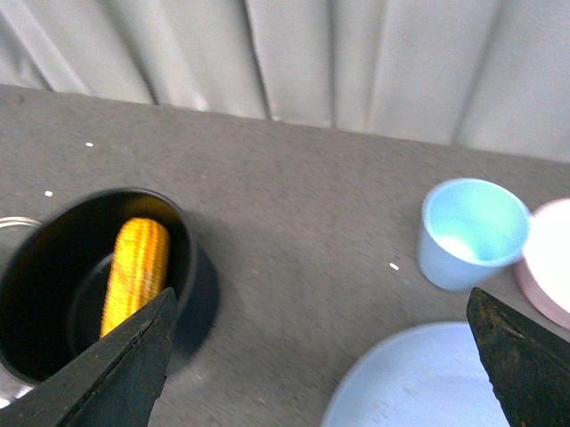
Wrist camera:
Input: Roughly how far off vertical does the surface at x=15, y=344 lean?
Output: About 7 degrees.
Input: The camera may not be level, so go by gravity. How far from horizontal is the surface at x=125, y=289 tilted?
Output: About 10 degrees.
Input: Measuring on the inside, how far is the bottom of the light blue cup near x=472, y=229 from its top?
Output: About 3 inches.
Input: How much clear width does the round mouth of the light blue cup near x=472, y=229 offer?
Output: About 3 inches.
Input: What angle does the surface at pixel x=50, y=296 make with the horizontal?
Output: About 89 degrees.
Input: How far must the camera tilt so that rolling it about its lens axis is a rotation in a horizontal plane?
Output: About 34 degrees.
